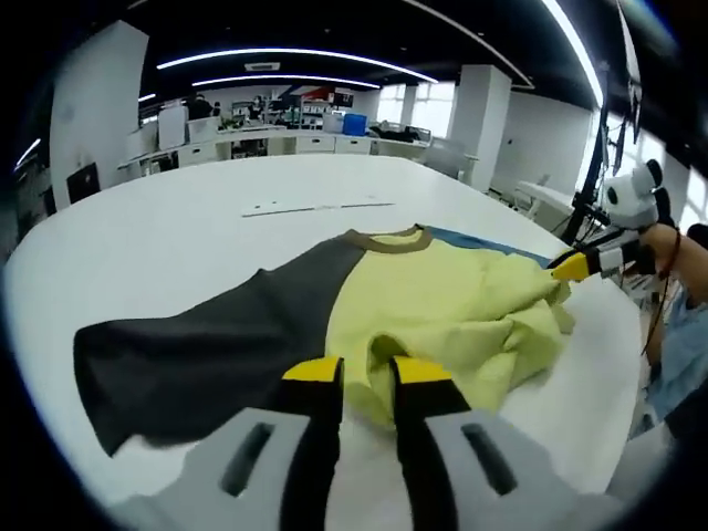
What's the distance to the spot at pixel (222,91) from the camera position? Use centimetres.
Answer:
393 cm
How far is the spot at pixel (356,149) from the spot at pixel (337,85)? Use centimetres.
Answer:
482 cm
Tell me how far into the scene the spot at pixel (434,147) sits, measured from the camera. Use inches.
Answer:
103 in
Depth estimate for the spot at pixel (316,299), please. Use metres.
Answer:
0.22 m
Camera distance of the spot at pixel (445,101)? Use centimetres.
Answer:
416 cm
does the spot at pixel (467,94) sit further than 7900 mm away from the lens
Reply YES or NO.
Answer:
NO
